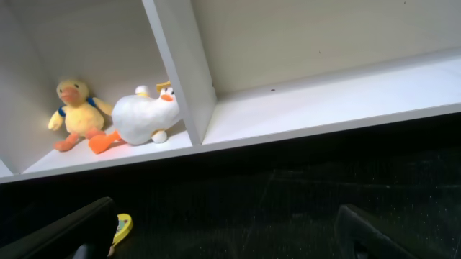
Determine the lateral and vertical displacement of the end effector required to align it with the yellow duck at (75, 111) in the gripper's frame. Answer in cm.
28.7 centimeters left, 9.8 centimeters down.
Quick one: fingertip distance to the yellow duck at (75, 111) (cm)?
43.9 centimeters.
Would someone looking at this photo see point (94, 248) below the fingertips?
Yes.
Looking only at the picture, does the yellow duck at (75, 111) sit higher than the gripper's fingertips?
Yes.
